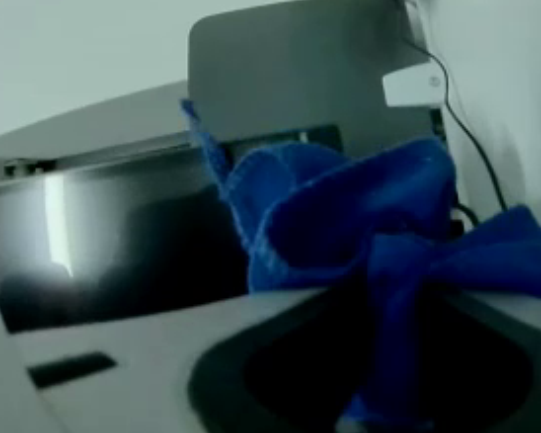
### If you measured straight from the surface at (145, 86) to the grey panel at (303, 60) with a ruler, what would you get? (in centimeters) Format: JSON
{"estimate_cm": 26}

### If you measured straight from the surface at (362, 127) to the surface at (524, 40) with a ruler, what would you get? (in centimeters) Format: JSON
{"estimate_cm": 17}

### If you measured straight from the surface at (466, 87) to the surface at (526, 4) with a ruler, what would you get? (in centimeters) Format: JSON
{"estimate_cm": 10}

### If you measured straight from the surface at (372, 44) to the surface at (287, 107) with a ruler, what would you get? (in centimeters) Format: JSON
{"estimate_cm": 11}

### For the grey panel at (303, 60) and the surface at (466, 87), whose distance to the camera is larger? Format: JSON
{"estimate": "grey panel at (303, 60)"}

